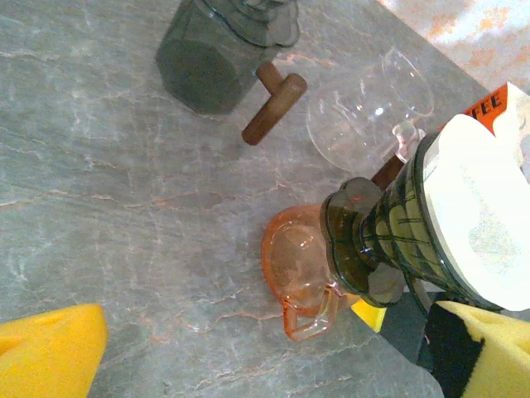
Input: If you pull the dripper @ 389,233 toward the centre of the photo, on which side of it are you, left or right?
[1] left
[2] right
Output: 1
Input: Turn the picture a full 360 degrees. Is the dripper @ 389,233 now to the right or left of the wooden handle @ 273,103?
[1] right
[2] left
Output: 1
